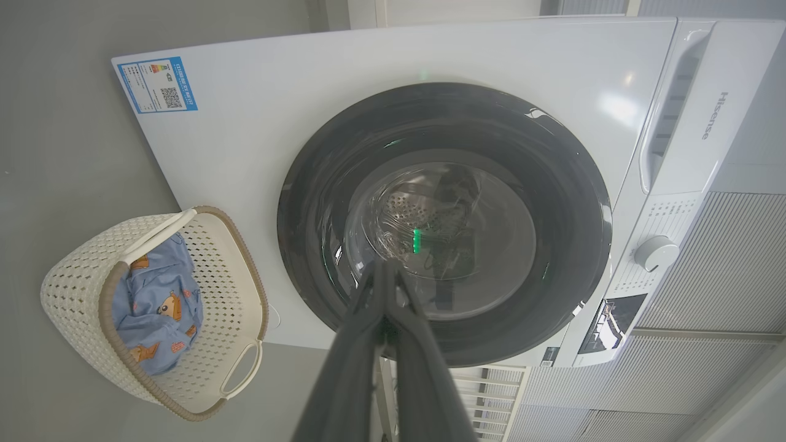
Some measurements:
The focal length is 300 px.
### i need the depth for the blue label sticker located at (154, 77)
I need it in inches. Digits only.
14.5

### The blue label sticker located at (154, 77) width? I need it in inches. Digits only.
2.5

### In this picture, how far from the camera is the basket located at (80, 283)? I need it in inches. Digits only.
11.8

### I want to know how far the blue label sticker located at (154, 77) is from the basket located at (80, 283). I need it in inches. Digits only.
10.0

